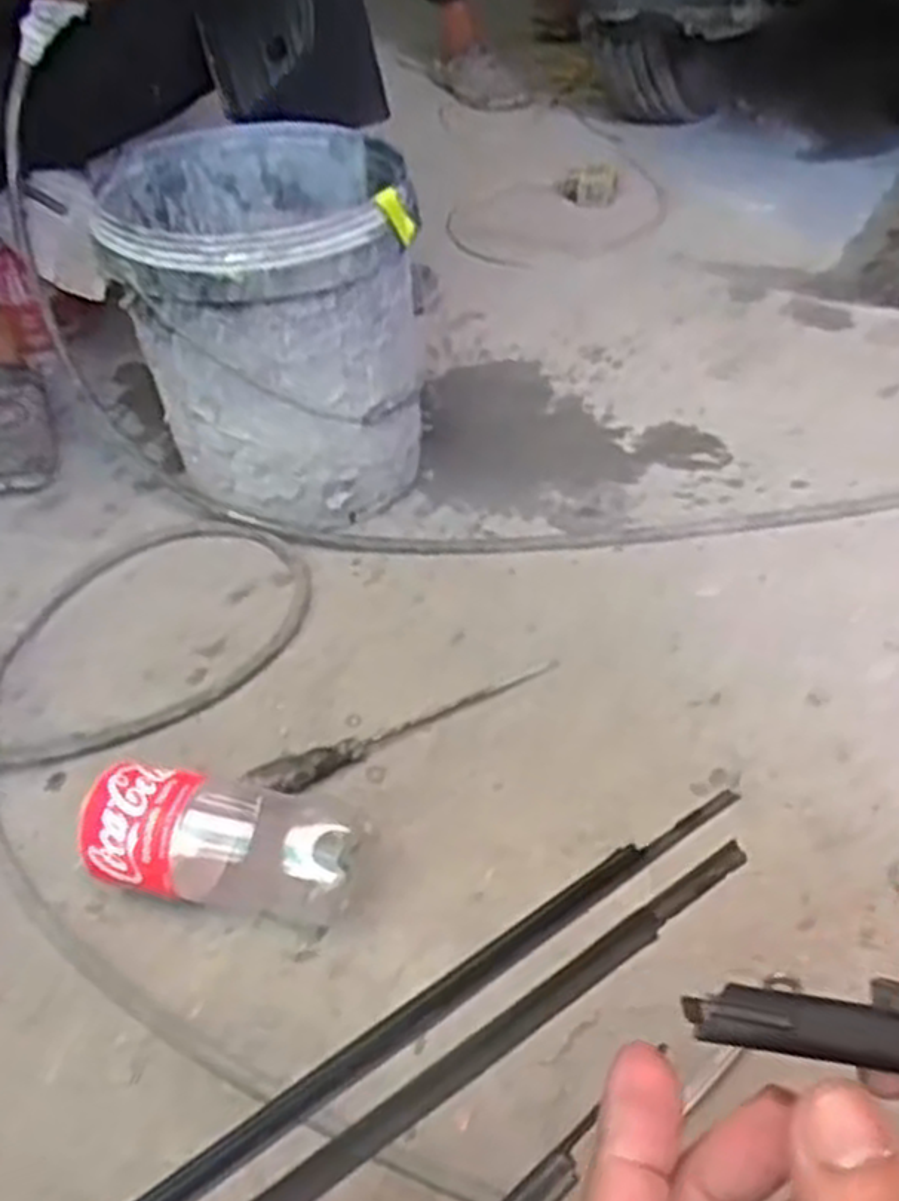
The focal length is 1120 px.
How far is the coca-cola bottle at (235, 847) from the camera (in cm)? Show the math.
Endpoints: (80, 812), (349, 873)
Actual span ≈ 20.5 cm
Span in the image = √((349 - 80)² + (873 - 812)²) = 276 px
Depth = focal length · actual span / span in the image = 1120 · 20.5 / 276 = 83.2 cm
